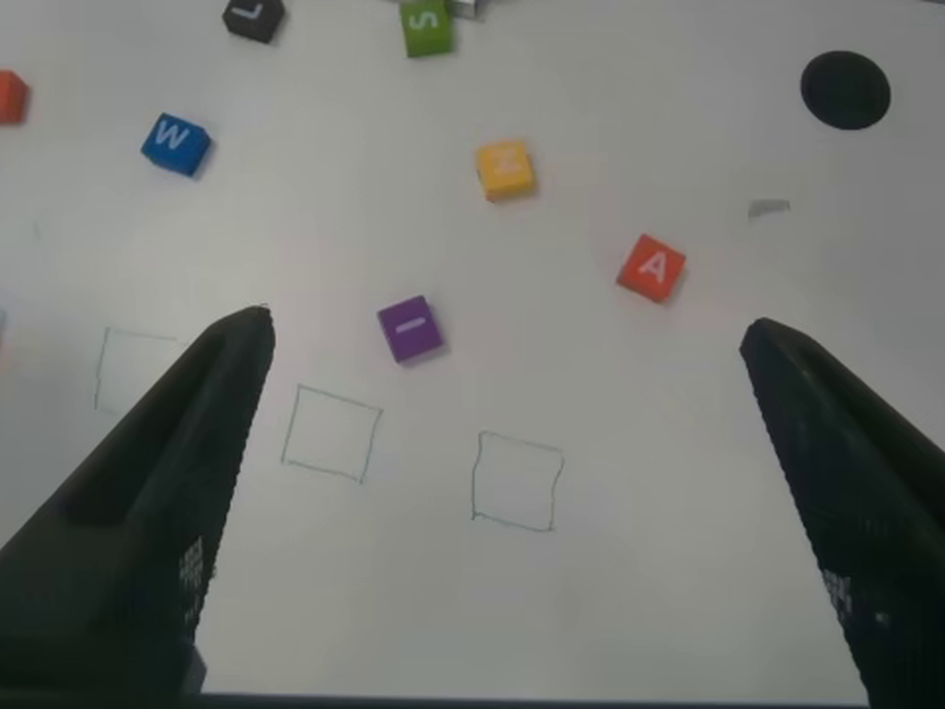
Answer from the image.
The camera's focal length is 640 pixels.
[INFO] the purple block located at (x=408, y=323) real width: 0.030 metres.
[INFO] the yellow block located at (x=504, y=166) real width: 0.033 metres.
